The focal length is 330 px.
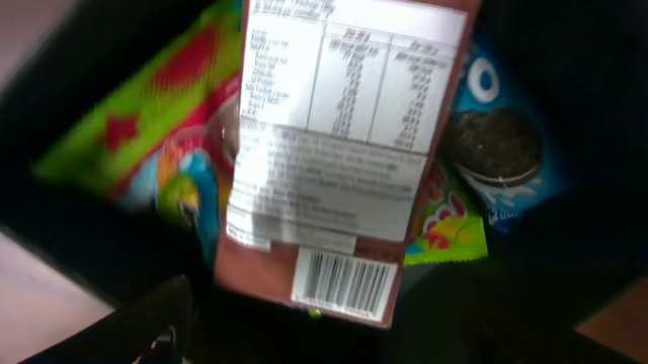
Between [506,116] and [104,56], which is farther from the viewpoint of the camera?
[506,116]

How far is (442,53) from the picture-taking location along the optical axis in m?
0.10

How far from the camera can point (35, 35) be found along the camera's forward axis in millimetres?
154

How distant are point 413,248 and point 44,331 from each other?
229 millimetres

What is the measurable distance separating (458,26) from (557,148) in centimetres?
8.5

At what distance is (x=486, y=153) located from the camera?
14.3 cm

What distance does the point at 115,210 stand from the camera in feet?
0.44

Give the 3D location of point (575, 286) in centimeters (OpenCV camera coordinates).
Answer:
(10.7, 4.5, 13.7)

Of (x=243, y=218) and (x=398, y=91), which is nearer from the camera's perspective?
(x=398, y=91)

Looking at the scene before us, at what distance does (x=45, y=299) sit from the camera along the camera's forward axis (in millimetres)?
195

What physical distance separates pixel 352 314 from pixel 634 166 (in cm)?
13.2

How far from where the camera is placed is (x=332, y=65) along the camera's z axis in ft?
0.34

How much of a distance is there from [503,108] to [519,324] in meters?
0.10

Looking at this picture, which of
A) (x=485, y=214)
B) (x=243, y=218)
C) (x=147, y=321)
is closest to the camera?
(x=147, y=321)

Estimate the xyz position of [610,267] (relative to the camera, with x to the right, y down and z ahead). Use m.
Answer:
(0.117, 0.035, 0.131)

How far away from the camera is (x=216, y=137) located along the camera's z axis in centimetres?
14.0

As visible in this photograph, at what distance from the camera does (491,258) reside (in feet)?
0.59
